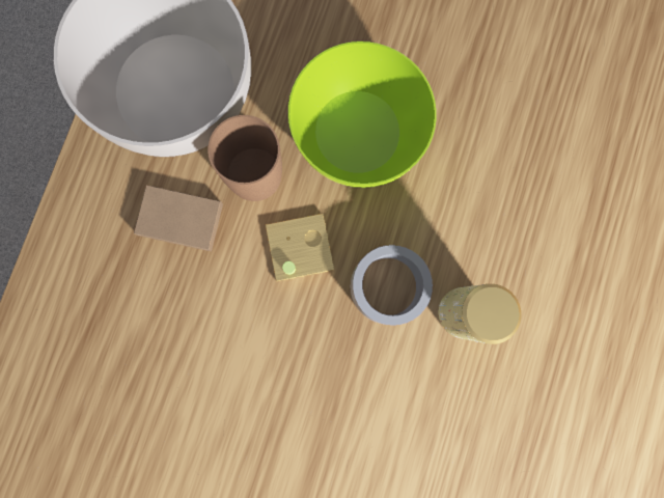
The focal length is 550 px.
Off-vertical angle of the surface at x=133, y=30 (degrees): 25
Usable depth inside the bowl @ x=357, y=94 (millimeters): 73
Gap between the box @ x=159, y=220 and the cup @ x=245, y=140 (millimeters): 20
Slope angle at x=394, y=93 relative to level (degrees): 56
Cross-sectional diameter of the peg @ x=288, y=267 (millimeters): 15
